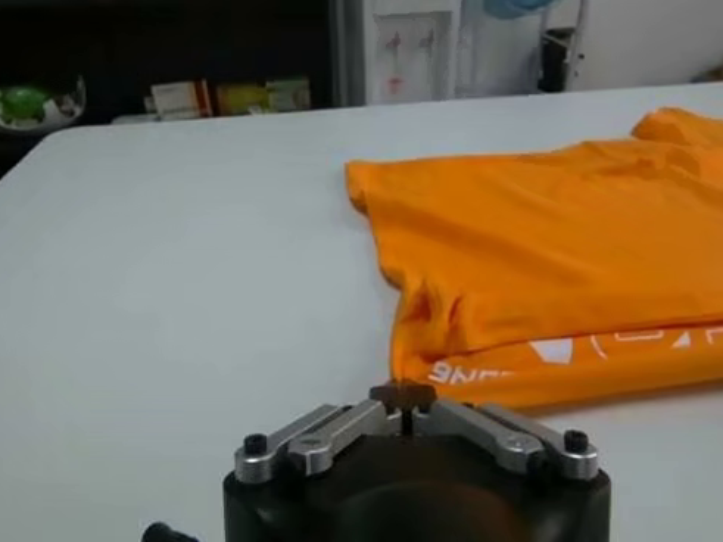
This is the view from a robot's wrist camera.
Assess if the surface at (x=212, y=100) is at a larger distance from the camera than the surface at (x=722, y=245). Yep
What's the camera depth reading for the surface at (x=140, y=83)? I need it in centimetres. 166.3
Depth check: which is nearer the camera, the surface at (x=549, y=223) or the surface at (x=321, y=388)? surface at (x=321, y=388)
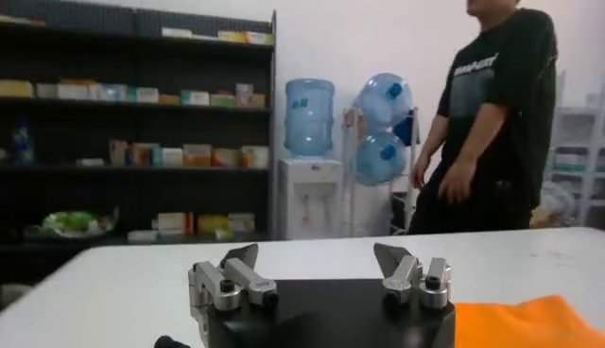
Assess if the surface at (x=129, y=101) is at a larger distance from the camera than the surface at (x=403, y=214). Nope
What's the camera depth reading for the surface at (x=323, y=127)? I need it in centimetres. 163.5
Depth check: which is nearer the camera, the surface at (x=346, y=181) or the surface at (x=403, y=102)? surface at (x=403, y=102)
